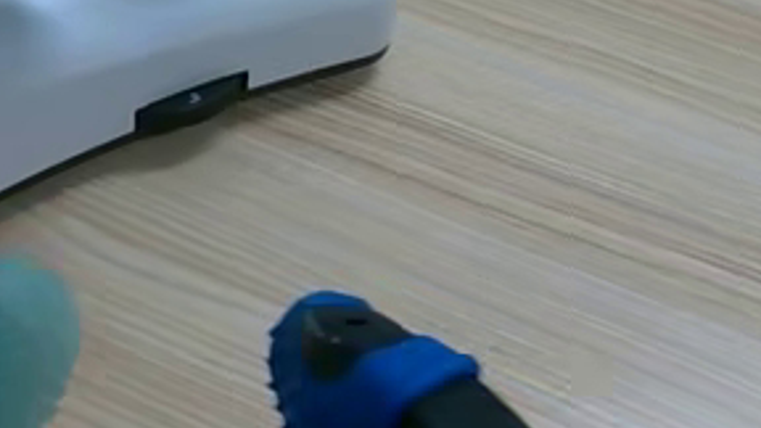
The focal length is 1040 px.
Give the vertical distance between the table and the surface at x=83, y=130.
Its height is 23 mm.
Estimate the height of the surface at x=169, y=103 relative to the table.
It's 21 mm up.
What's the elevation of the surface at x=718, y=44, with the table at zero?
Its height is 0 mm.
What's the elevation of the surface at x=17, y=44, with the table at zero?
Its height is 56 mm.
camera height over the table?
It's 258 mm up.
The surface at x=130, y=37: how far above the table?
It's 47 mm up.
